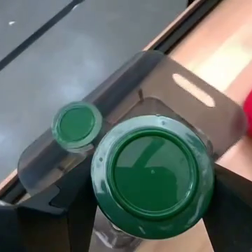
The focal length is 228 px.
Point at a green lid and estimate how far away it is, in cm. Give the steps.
Pixel: (152, 174)
Edge pixels: (152, 115), (152, 238)
Apparent size = 238 − 115 = 123 px
Real size ≈ 4.3 cm
Distance from the camera = focal length × real size / apparent size = 228 × 4.3 / 123 = 8.0 cm
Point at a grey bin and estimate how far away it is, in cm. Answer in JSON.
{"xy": [201, 115], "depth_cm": 30.7}
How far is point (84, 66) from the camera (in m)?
1.51
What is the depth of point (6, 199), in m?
0.28
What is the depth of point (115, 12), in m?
1.67
